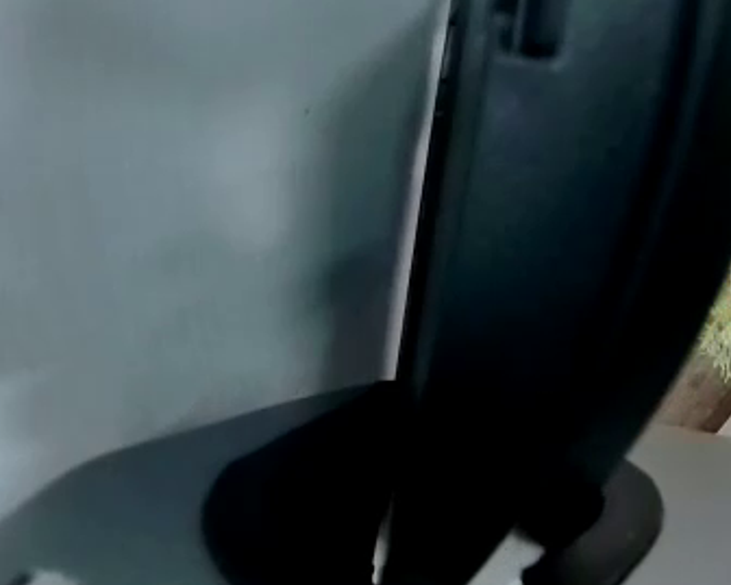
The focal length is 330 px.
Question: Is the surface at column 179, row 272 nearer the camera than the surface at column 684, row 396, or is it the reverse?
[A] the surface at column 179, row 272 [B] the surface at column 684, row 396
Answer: A

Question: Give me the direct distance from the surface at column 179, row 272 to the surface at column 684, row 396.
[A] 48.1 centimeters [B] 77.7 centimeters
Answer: B

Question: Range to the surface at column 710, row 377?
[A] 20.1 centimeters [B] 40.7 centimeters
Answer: B

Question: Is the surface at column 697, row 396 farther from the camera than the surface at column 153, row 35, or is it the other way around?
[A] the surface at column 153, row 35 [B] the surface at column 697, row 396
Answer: B

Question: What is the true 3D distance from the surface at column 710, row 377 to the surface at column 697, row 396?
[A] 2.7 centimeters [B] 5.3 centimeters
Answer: B

